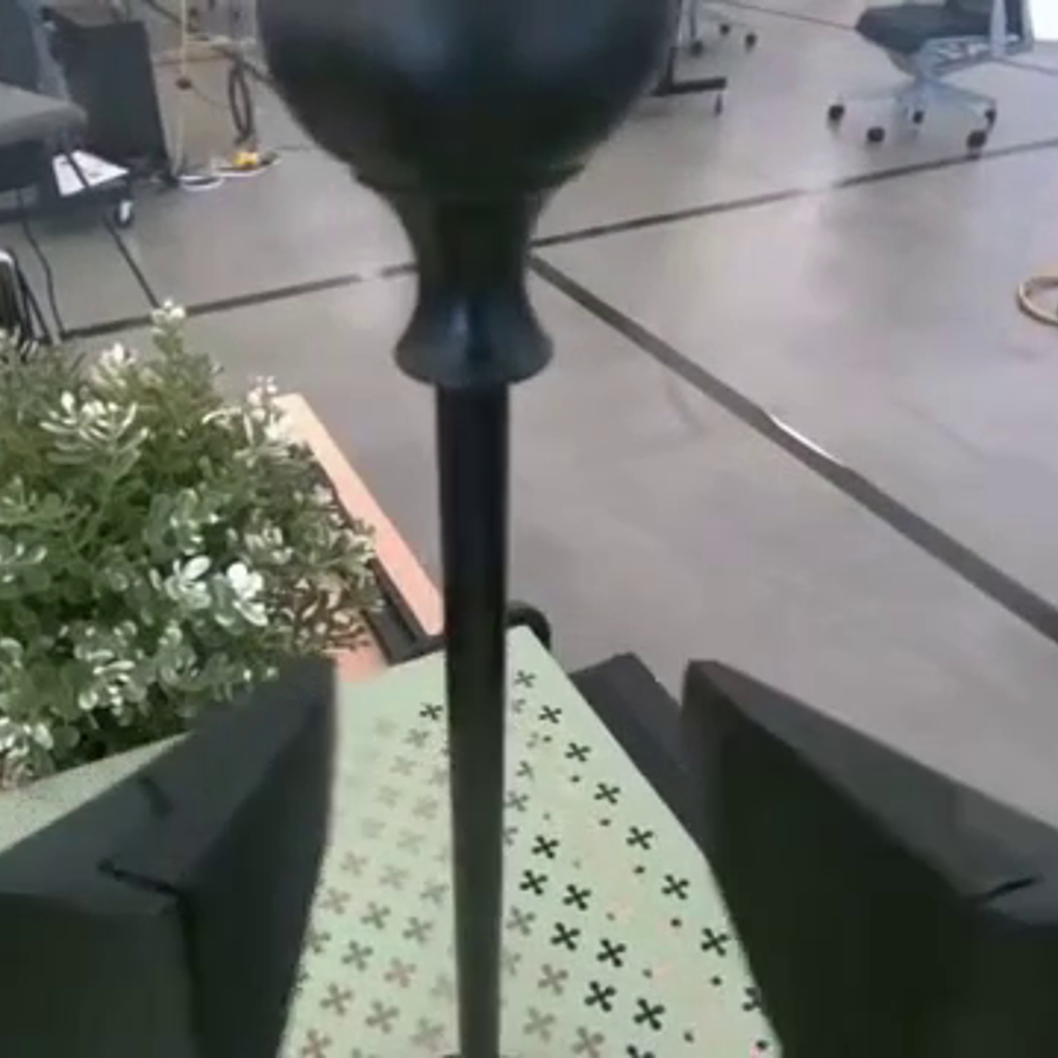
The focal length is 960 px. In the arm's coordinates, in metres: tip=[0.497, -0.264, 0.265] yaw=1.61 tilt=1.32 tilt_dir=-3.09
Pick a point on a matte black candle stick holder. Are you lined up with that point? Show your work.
Matte black candle stick holder: pixel (462, 92)
Where the gripper would land if lowered vertically: below the picture
Gap right in the picture ≈ -0.005 m
Gap up in the picture ≈ -0.011 m (as if seen from straight overhead; perspective puts the point's pixel above the landing spot)
Picture right, in the arm's axes = (cos(yaw), sin(yaw)) = (cos(1.61), sin(1.61)) = (-0.039, 0.999)
Picture up, in the arm's axes = (-sin(yaw), cos(yaw)) = (-0.999, -0.039)
Move = gap right × picture right + gap up × picture up = -0.005 × (-0.039, 0.999) + (-0.011) × (-0.999, -0.039) = (0.011, -0.005) m
Goal = tip + move = (0.497, -0.264) + (0.011, -0.005) = (0.508, -0.269) m
Length of the move = √(0.011² + (-0.005)²) = 0.012 m
Lined up (within 0.02 m)? 0.012 < 0.02, so yes
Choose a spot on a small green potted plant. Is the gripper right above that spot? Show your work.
Small green potted plant: pixel (110, 553)
Where the gripper would land if lowered vertically: below the picture
Gap right in the picture ≈ -0.106 m
Gap up in the picture ≈ 0.152 m
Picture right, in the arm's axes = (cos(yaw), sin(yaw)) = (cos(1.61), sin(1.61)) = (-0.039, 0.999)
Picture up, in the arm's axes = (-sin(yaw), cos(yaw)) = (-0.999, -0.039)
Move = gap right × picture right + gap up × picture up = -0.106 × (-0.039, 0.999) + 0.152 × (-0.999, -0.039) = (-0.148, -0.112) m
Goal = tip + move = (0.497, -0.264) + (-0.148, -0.112) = (0.349, -0.376) m
Length of the move = √((-0.148)² + (-0.112)²) = 0.186 m
Lined up (within 0.02 m)? 0.186 ≥ 0.02, so no
